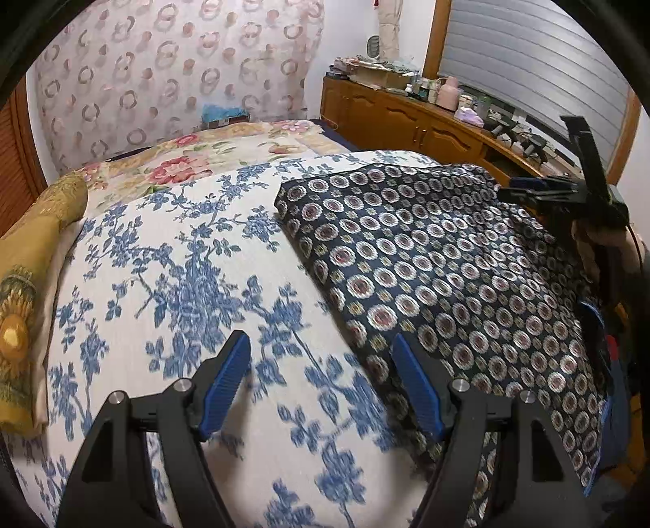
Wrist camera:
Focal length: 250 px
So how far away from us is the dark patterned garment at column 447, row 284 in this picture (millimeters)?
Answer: The dark patterned garment at column 447, row 284 sits about 167 millimeters away.
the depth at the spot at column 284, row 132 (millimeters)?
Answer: Maybe 1146 millimeters.
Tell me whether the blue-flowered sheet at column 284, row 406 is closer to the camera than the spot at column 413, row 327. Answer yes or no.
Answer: Yes.
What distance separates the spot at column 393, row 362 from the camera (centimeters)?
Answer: Its depth is about 12.4 centimeters.
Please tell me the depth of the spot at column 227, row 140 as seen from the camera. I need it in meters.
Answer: Maybe 1.032 meters.
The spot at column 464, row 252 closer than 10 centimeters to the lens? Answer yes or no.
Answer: No.
